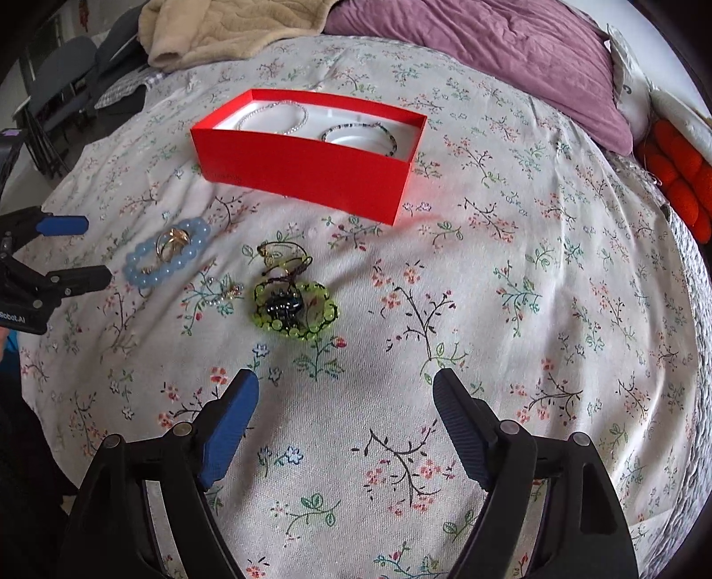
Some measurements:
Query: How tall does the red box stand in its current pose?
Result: approx. 2.1 inches
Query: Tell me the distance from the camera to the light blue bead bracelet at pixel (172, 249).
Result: approx. 7.1 inches
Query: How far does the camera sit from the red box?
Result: approx. 6.8 inches
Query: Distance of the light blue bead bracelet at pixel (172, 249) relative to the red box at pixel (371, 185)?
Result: approx. 6.2 inches
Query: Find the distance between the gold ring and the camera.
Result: approx. 7.1 inches
